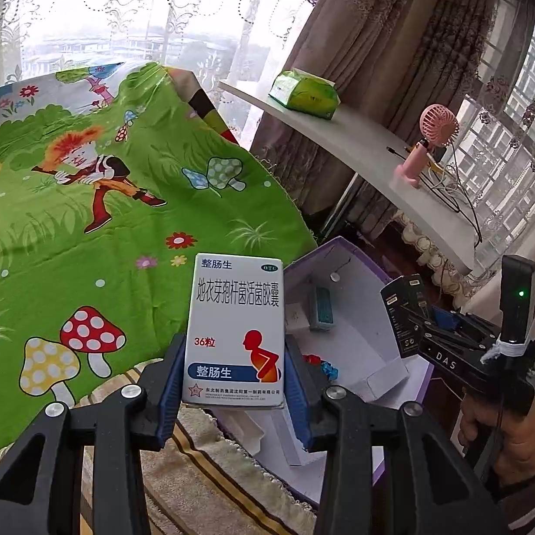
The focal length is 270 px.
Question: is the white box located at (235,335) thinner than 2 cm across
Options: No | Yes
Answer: No

